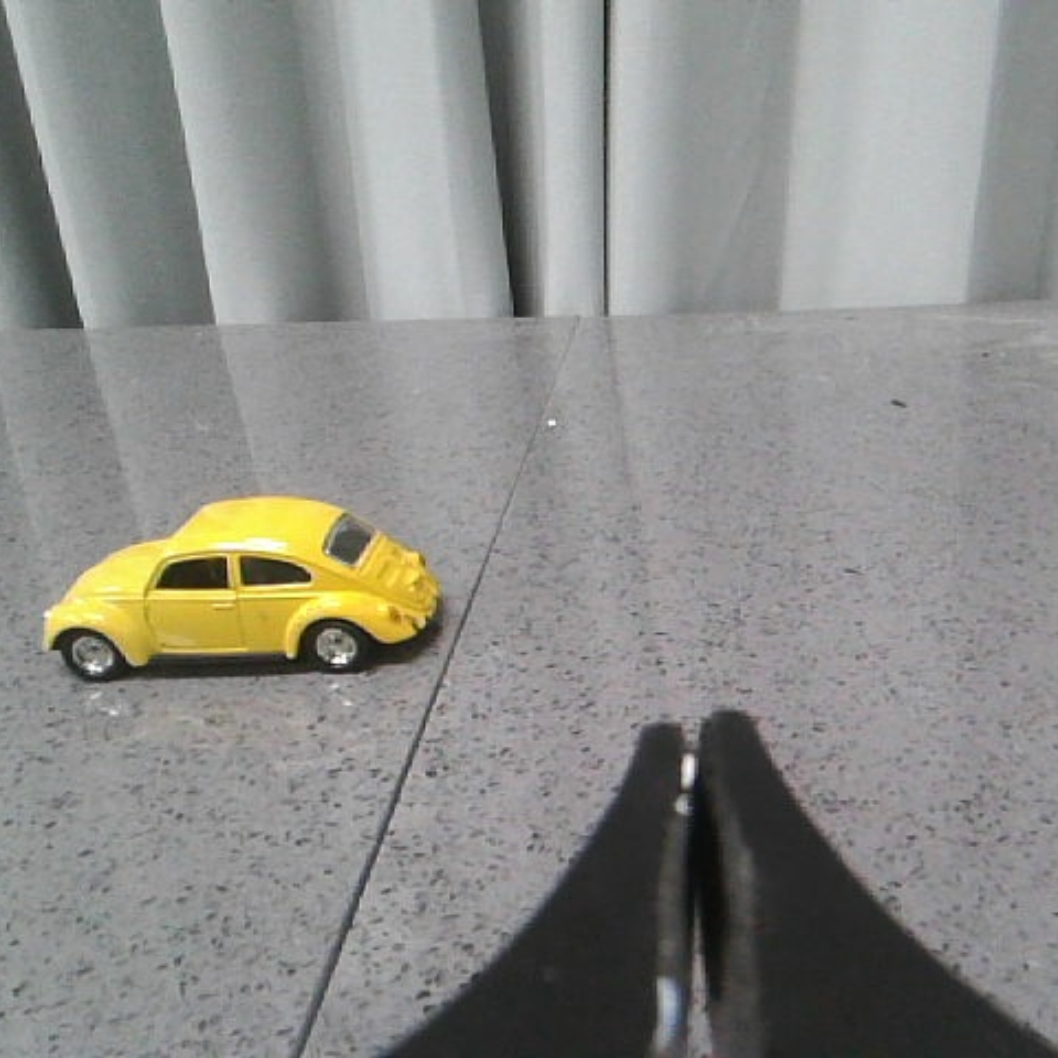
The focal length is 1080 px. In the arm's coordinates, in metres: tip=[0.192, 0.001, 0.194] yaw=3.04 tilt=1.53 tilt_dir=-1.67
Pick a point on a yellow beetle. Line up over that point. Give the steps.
Yellow beetle: pixel (243, 583)
Where the gripper would land: below the image
Gap right in the image ≈ -0.135 m
Gap up in the image ≈ 0.176 m
Image right, in the arm's axes = (cos(yaw), sin(yaw)) = (cos(3.04), sin(3.04)) = (-0.995, 0.101)
Image up, in the arm's axes = (-sin(yaw), cos(yaw)) = (-0.101, -0.995)
Move = gap right · image right + gap up · image up = -0.135 · (-0.995, 0.101) + 0.176 · (-0.101, -0.995) = (0.117, -0.189) m
Target = tip + move = (0.192, 0.001) + (0.117, -0.189) = (0.309, -0.188) m
Distance to move = √(0.117² + (-0.189)²) = 0.222 m
Lined up already (within 0.02 m)? 0.222 ≥ 0.02, so no
